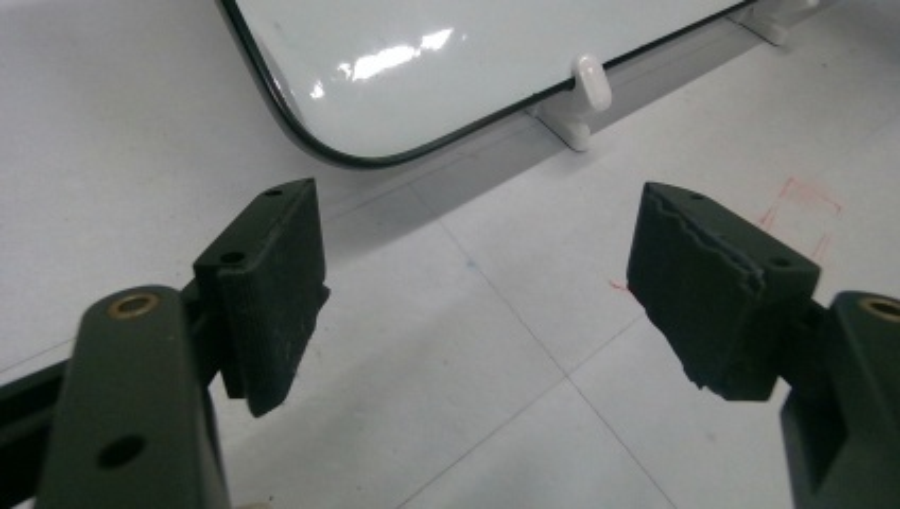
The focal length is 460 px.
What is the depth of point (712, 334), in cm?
8.1
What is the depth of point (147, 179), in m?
0.169
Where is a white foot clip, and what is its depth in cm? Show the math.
Position in the image: (567, 111)
Opposite edges: (557, 132), (606, 76)
Apparent size = √((606 - 557)² + (132 - 76)²) = 74 px
Actual size ≈ 3.0 cm
Depth = focal length · actual size / apparent size = 460 · 3.0 / 74 = 18.6 cm
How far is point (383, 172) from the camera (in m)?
0.183
